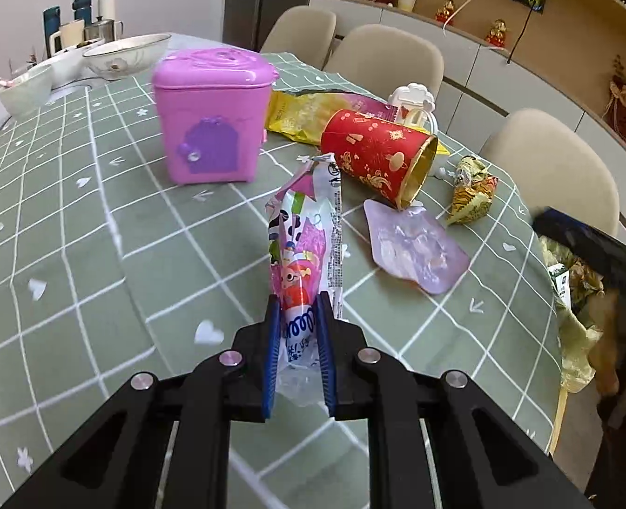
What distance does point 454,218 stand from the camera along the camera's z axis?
0.737 ft

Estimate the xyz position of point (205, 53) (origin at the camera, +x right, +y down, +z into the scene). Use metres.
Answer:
(-0.072, -0.137, 0.149)

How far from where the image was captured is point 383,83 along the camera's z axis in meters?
0.76

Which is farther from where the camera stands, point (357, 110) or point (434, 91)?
point (434, 91)

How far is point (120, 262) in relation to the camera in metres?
0.15

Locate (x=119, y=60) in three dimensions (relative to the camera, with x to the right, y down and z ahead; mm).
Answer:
(-310, -310, 301)

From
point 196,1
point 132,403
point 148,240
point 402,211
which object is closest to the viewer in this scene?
point 132,403

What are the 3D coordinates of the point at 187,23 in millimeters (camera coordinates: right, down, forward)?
(-808, -1505, 1279)

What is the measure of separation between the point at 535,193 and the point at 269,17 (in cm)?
158.7

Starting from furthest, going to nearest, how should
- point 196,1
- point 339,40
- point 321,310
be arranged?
point 196,1
point 339,40
point 321,310

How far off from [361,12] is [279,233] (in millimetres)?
1226

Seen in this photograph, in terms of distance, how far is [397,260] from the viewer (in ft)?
0.62

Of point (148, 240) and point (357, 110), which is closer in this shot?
point (148, 240)

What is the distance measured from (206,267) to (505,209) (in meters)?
0.31

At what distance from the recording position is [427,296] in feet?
0.58

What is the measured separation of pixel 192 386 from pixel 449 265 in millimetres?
190

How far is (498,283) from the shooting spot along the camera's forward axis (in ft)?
0.64

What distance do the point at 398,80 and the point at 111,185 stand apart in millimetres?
848

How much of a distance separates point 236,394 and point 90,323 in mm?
111

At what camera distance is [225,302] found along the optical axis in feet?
0.48

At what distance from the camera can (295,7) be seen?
3.129 feet

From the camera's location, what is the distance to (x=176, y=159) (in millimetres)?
174

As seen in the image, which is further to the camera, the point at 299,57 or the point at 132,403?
the point at 299,57
